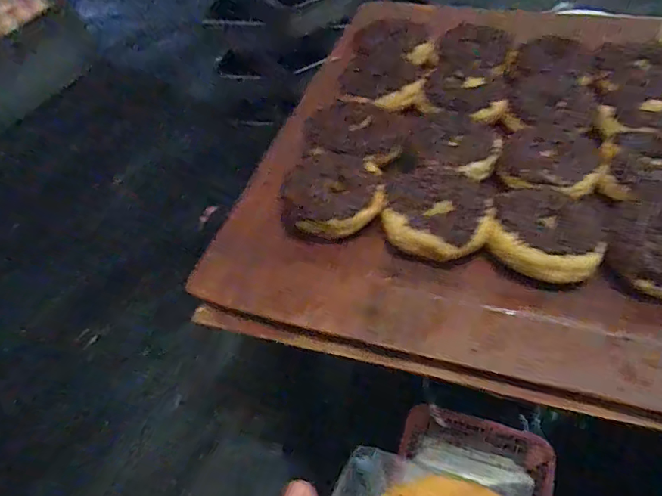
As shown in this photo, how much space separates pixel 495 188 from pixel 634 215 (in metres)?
0.113

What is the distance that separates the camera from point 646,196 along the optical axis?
37.4 centimetres

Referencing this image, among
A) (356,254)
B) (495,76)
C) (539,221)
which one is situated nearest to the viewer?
(539,221)

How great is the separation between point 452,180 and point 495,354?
0.166 meters

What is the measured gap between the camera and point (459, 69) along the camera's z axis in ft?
1.719

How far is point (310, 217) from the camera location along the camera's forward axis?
41.5 cm

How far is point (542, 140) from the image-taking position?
43.5 cm

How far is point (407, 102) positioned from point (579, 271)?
0.259m

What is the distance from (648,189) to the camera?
0.379 metres

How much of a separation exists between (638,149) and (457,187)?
7.02 inches

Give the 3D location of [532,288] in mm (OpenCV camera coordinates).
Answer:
(161, 32, 359)

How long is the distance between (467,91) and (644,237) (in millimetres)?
246

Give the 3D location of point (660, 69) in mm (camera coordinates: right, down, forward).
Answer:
(371, -201, 494)

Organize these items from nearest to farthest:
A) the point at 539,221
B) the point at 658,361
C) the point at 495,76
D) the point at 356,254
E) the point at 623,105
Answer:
the point at 658,361, the point at 539,221, the point at 356,254, the point at 623,105, the point at 495,76

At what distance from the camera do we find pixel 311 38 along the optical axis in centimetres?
98.1

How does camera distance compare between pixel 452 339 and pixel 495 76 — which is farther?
pixel 495 76

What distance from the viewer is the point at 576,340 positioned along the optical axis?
0.326 metres

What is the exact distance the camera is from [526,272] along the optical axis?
353mm

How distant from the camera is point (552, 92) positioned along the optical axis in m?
0.487

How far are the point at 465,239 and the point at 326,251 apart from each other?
0.398 ft

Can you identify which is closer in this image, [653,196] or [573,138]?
[653,196]

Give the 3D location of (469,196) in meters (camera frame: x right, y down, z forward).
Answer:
(0.122, -0.045, 0.397)

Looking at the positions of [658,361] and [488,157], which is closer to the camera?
[658,361]
